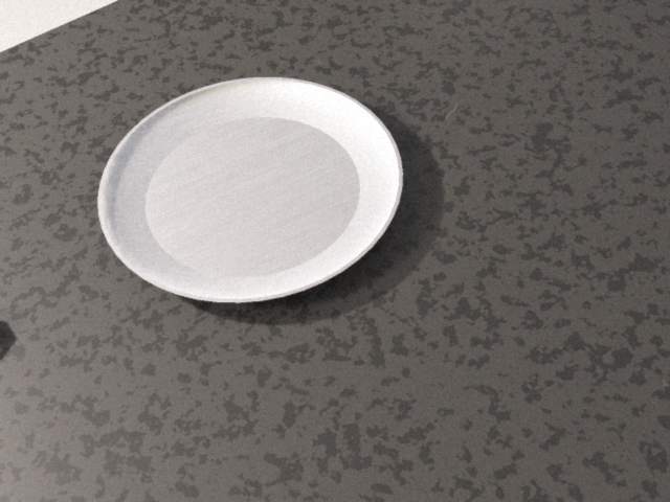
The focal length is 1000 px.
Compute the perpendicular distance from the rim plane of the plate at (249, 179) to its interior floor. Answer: Approx. 9mm.
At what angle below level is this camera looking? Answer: Approx. 51 degrees.
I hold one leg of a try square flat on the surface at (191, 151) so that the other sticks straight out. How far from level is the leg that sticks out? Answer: Approx. 90 degrees.
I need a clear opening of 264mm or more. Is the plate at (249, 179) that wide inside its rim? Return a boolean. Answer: False
